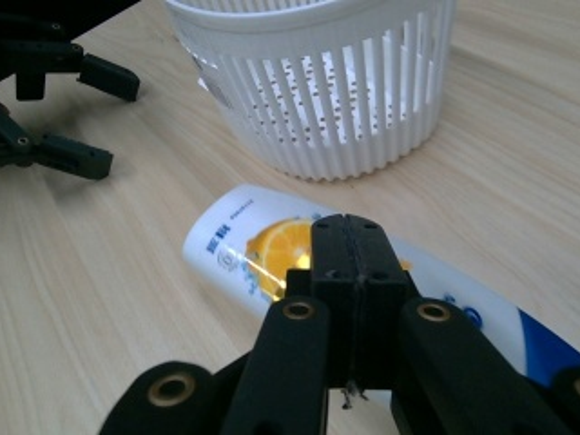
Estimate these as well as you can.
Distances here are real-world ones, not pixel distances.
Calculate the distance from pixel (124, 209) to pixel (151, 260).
~0.049 metres
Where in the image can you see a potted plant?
This photo doesn't show any potted plant.
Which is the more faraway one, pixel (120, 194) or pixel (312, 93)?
pixel (120, 194)
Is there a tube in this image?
yes
